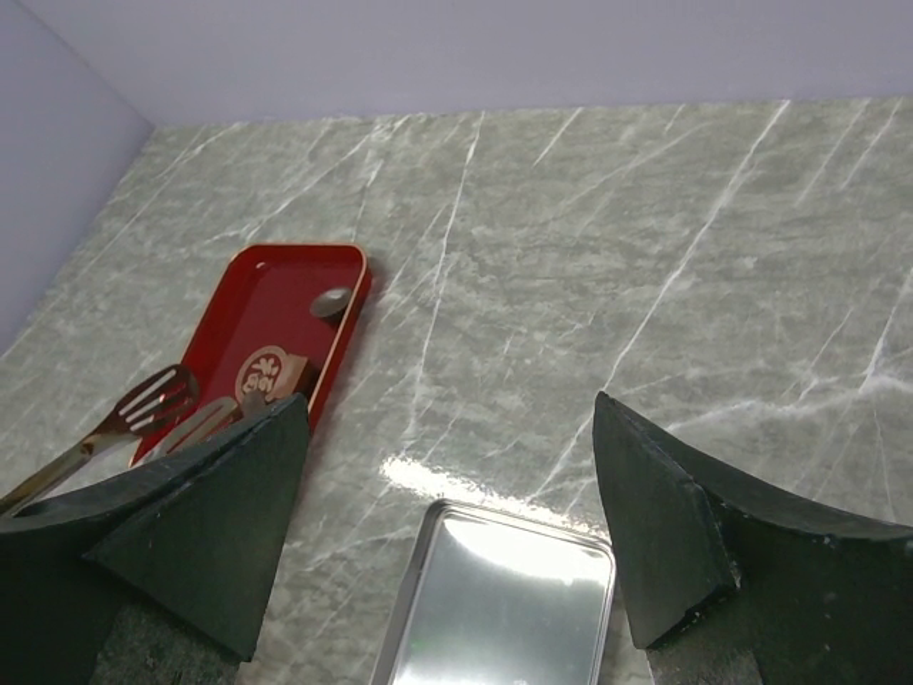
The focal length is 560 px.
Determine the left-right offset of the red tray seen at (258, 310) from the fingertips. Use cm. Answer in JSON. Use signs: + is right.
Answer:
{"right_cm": -19}
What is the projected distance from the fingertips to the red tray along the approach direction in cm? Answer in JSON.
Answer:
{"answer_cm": 26}
